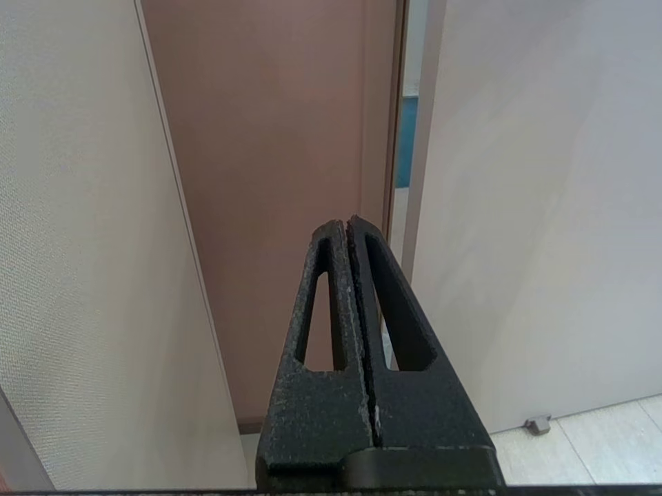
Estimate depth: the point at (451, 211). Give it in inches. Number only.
24.6
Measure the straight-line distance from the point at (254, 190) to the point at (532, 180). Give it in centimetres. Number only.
39.9
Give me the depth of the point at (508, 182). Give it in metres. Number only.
0.615
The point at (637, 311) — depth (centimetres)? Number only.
81.6
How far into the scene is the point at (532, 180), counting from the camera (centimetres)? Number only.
62.3
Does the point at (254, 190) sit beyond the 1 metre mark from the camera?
No.
